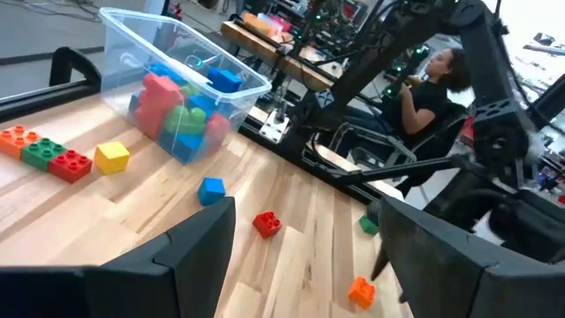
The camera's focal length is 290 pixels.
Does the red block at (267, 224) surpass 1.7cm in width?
Yep
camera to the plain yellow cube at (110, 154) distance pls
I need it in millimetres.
376
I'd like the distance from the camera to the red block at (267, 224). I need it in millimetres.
435
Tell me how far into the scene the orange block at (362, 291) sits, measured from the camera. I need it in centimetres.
42
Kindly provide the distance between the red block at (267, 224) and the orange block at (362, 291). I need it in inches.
7
